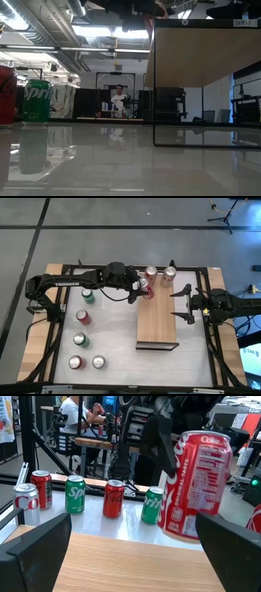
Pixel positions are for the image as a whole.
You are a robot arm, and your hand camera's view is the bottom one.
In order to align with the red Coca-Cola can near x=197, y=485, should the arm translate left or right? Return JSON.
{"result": "right"}

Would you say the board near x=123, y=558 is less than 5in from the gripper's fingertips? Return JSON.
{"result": false}

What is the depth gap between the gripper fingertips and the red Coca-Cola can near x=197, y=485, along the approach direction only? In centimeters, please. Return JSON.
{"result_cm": 8.9}

